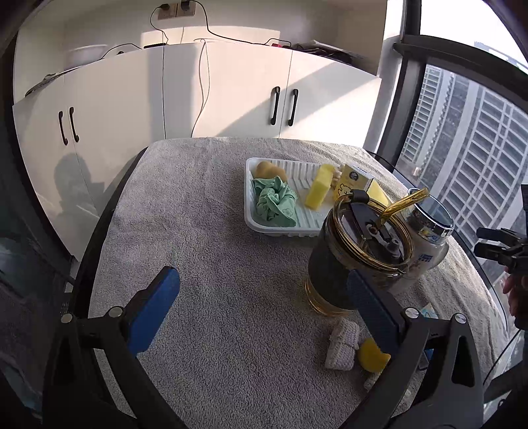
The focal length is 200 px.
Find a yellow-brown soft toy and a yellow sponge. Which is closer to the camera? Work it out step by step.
Yellow-brown soft toy: at (269, 170), depth ≈ 35.5 cm
Yellow sponge: at (318, 191), depth ≈ 31.0 cm
Compare the depths: 31.0 < 35.5
Closer: yellow sponge
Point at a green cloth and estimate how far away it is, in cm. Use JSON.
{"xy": [275, 203], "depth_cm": 28.1}
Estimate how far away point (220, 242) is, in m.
0.259
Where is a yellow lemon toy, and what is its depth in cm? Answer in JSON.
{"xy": [373, 357], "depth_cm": 12.9}
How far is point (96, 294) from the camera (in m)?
0.166
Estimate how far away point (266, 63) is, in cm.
49.5
